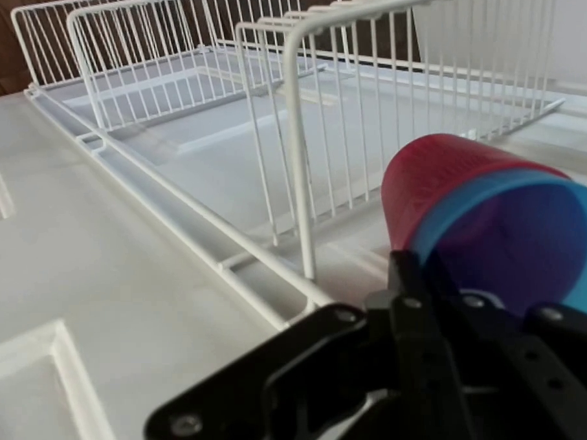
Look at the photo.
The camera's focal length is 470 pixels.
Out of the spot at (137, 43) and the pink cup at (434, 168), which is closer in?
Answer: The pink cup at (434, 168).
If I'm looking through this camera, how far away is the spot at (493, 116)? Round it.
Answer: Approximately 37 cm.
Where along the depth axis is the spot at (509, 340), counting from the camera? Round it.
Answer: It's roughly 10 cm from the lens.
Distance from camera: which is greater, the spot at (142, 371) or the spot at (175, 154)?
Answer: I'd go with the spot at (175, 154).
